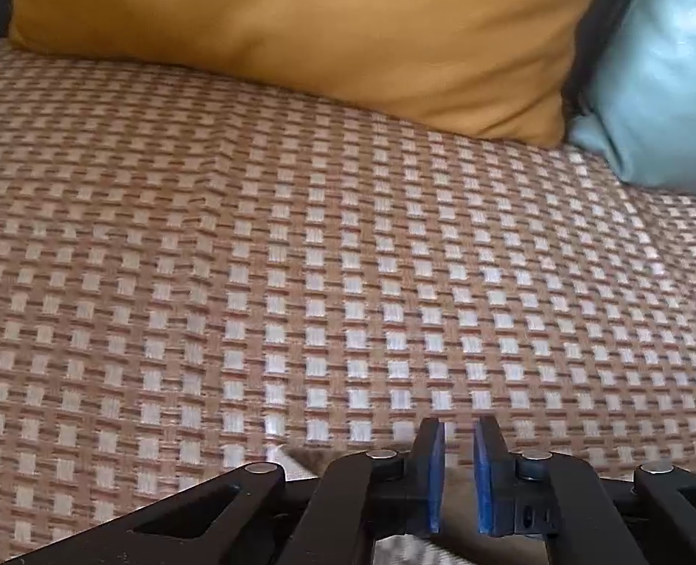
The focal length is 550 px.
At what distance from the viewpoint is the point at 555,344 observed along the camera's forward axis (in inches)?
10.49

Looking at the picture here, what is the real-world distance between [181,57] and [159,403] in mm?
227

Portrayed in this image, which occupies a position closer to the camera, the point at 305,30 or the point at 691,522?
the point at 691,522

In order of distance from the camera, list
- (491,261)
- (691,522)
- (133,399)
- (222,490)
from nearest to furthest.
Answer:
(691,522), (222,490), (133,399), (491,261)

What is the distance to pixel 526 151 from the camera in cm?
36.0

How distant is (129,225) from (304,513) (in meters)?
0.223

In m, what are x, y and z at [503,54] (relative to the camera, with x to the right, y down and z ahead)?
(0.088, -0.140, 0.303)

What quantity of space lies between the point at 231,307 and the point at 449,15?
19.8 cm

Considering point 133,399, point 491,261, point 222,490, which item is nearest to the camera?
point 222,490

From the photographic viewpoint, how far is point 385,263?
10.98 inches

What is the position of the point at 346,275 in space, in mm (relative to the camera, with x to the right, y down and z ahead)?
(-1, -3, 270)

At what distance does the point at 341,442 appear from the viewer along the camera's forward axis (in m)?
0.223

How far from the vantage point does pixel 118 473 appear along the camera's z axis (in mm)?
201

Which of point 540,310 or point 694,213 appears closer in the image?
point 540,310

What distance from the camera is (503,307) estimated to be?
27.4 centimetres

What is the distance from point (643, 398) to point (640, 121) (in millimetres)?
211

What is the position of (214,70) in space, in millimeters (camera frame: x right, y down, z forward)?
(-93, -139, 339)

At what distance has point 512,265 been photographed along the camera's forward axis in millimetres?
292

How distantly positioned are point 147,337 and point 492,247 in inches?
7.36

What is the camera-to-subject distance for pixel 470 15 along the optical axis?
282 millimetres

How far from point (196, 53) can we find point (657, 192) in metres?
0.348

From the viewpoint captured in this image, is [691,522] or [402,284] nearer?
[691,522]

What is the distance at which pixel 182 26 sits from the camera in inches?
12.04
